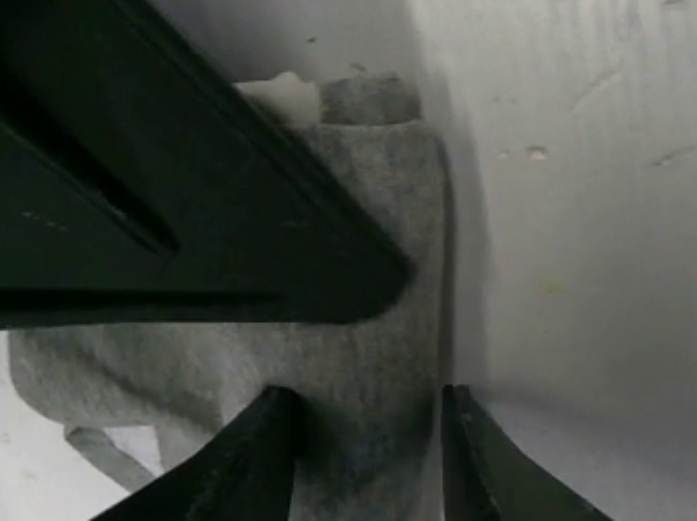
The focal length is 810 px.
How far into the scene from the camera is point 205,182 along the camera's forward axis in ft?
0.389

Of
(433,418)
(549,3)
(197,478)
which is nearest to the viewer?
(197,478)

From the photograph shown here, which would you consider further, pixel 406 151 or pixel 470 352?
pixel 470 352

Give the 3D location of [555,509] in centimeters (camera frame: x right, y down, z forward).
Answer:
(2.2, 2.7, 8.5)

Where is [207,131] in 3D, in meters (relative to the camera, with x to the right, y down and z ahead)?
(-0.020, -0.018, 0.116)

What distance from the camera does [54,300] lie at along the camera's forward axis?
12.0 cm

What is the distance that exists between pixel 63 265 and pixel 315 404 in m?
0.048

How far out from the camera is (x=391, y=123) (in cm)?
13.6

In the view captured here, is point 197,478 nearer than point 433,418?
Yes

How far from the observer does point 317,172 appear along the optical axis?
12.3cm

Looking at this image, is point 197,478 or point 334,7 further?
point 334,7

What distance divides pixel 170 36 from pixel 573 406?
93 millimetres

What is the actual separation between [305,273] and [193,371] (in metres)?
0.043

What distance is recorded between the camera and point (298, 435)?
5.70 inches

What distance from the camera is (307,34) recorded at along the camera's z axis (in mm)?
149

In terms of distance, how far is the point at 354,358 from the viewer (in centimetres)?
13.6

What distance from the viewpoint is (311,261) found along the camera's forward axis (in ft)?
0.415

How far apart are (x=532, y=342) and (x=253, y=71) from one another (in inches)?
2.90

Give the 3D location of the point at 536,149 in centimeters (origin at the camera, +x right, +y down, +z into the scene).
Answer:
(3.2, -1.9, 13.5)

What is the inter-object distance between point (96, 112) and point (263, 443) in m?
0.050

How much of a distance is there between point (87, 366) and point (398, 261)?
0.074m

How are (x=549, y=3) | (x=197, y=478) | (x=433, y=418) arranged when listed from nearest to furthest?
(x=197, y=478), (x=549, y=3), (x=433, y=418)

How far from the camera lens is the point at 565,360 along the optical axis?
14.3 centimetres
